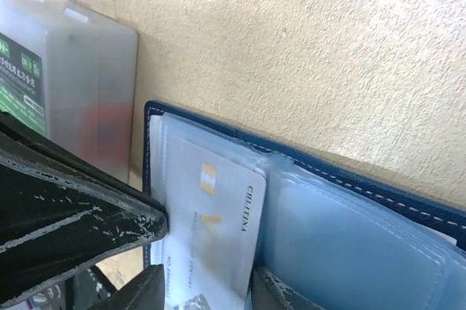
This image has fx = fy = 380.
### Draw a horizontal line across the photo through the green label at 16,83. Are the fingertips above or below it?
below

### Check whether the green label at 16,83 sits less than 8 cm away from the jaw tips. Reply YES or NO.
NO

